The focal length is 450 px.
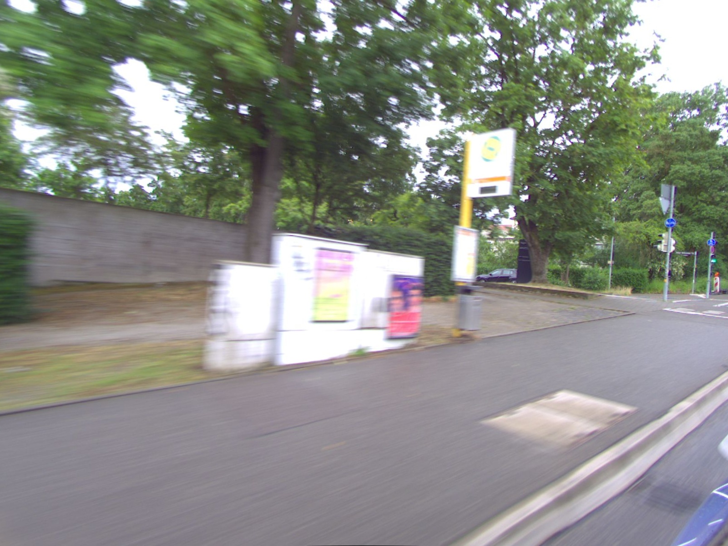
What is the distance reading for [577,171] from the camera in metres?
19.8

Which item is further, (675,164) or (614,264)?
(675,164)

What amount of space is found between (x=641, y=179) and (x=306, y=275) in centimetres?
4387

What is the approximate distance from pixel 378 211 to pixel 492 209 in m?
7.94

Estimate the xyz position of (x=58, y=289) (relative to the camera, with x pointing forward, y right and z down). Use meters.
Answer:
(9.57, -6.47, 0.33)

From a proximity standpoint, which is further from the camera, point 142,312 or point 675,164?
point 675,164

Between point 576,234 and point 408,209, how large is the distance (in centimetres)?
722

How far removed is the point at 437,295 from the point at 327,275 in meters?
8.03

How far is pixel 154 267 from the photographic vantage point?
11.1m

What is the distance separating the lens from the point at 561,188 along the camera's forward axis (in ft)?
63.3

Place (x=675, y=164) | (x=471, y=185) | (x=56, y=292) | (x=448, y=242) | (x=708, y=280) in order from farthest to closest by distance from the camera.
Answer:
(x=675, y=164) → (x=708, y=280) → (x=448, y=242) → (x=56, y=292) → (x=471, y=185)

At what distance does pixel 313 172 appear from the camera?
1726 centimetres

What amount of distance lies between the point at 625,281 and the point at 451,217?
25122 millimetres

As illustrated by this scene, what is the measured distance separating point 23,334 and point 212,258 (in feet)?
19.7

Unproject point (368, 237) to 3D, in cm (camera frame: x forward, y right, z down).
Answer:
(1139, 12, -86)

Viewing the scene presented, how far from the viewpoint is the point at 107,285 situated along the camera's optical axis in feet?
33.3

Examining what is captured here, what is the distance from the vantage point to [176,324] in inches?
291

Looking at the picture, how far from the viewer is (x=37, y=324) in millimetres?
6828

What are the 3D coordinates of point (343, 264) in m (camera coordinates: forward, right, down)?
(5.82, -0.27, -0.11)

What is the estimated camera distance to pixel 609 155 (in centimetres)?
1826

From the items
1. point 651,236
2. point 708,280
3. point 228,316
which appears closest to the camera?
point 228,316

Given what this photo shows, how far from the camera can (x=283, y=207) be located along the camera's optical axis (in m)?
27.8

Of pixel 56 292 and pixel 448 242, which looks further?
pixel 448 242
